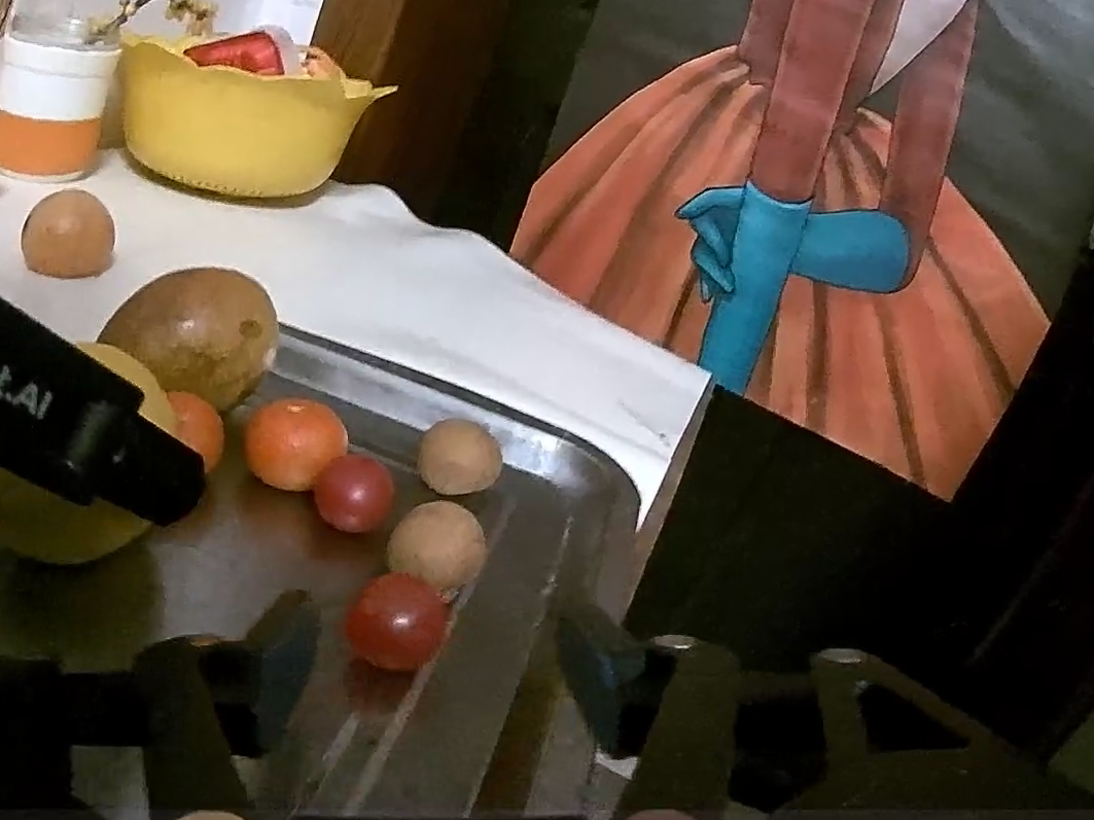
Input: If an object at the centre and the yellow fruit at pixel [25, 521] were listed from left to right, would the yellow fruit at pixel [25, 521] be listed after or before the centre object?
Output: before
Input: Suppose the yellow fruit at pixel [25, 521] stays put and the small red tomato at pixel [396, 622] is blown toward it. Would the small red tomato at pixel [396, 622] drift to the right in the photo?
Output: no
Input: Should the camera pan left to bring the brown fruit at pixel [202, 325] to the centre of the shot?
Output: yes
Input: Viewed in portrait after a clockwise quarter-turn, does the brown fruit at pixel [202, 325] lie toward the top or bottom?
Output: top
